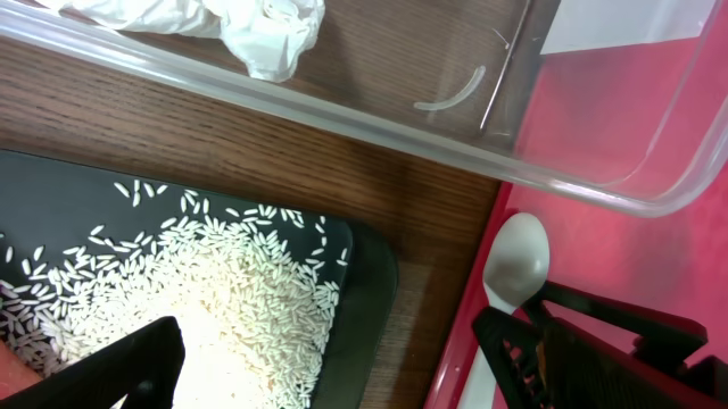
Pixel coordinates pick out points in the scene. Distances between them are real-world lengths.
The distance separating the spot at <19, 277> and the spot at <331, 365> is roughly 0.14 m.
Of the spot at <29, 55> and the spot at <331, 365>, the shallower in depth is the spot at <29, 55>.
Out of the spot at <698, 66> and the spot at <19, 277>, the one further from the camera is the spot at <19, 277>.
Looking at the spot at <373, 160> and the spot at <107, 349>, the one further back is the spot at <373, 160>.
